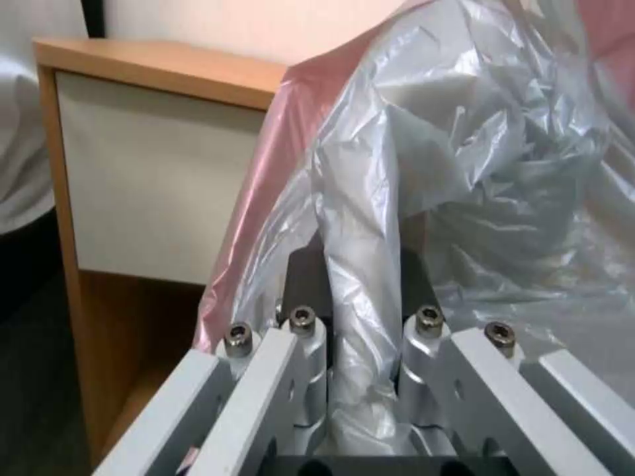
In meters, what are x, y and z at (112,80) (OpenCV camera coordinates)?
(-0.175, -0.100, 0.276)

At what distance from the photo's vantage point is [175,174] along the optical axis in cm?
30.5

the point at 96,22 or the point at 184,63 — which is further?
the point at 96,22

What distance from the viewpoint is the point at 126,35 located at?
0.557m

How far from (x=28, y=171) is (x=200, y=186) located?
0.656ft

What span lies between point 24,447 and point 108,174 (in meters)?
0.386

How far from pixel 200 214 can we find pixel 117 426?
0.978ft

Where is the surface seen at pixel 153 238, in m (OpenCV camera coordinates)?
(-0.164, 0.001, 0.325)

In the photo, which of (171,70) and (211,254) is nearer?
(171,70)

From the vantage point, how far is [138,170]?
0.991ft

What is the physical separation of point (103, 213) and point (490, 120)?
0.335 m

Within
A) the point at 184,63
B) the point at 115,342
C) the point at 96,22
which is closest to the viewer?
the point at 184,63

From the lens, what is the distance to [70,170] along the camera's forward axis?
0.299 m

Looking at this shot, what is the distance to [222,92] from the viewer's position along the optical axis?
0.270m

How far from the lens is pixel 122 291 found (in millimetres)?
423

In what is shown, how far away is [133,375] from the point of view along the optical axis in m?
0.491

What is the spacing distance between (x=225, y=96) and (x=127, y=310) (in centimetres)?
30.2

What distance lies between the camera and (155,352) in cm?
54.5

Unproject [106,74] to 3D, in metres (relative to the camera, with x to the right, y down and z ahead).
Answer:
(-0.171, -0.099, 0.264)

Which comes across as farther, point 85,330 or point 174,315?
point 174,315

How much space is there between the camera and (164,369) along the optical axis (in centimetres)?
52.6

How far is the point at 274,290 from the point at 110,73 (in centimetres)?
23.2

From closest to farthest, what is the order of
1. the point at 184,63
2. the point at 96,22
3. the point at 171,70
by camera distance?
the point at 171,70
the point at 184,63
the point at 96,22
